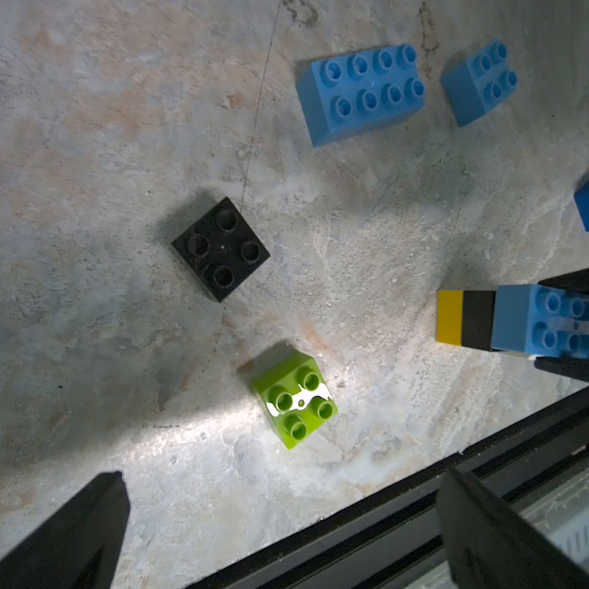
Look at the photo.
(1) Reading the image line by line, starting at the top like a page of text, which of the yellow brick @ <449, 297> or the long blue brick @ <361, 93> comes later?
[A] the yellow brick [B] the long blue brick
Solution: A
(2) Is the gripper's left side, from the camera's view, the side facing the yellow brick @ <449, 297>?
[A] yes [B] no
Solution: B
